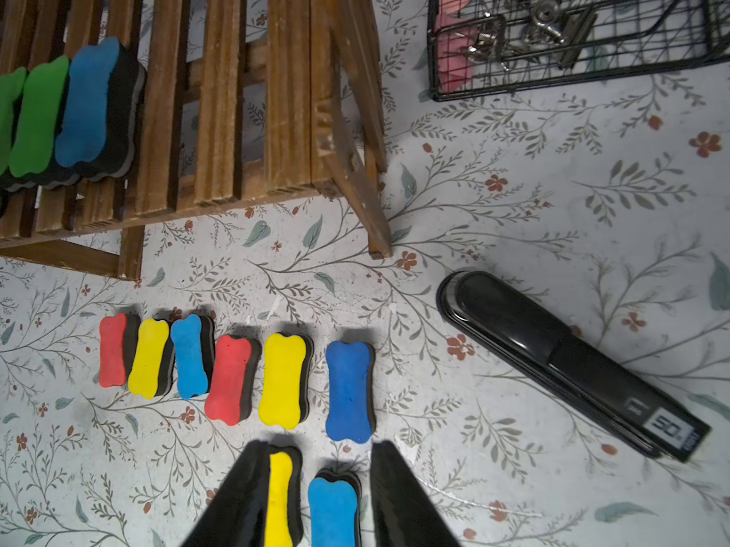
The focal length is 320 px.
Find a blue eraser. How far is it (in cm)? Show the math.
Position in the image: (351, 359)
Opposite edges: (330, 392), (371, 392)
Apparent size = 371 - 330 = 41 px
Physical size ≈ 3.2 cm
Depth = focal length · physical size / apparent size = 320 · 3.2 / 41 = 25.0 cm
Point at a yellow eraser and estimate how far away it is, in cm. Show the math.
Position in the image: (285, 404)
Opposite edges: (263, 379), (306, 383)
Apparent size = √((306 - 263)² + (383 - 379)²) = 43 px
Physical size ≈ 3.7 cm
Depth = focal length · physical size / apparent size = 320 · 3.7 / 43 = 27.5 cm
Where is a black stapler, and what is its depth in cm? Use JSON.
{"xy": [489, 310], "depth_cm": 18.8}
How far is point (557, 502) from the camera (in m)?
0.210
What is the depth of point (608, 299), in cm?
22.0
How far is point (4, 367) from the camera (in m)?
0.414
